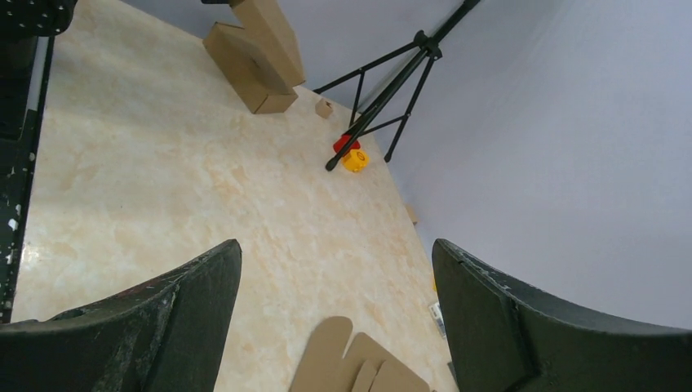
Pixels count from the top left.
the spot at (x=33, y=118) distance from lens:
38.3cm.
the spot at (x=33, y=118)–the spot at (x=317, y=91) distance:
60.8cm.
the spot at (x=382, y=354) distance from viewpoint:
54.1cm.
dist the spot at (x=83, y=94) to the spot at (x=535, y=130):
77.7cm.
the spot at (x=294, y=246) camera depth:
55.0cm.
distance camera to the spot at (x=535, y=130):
72.3cm.
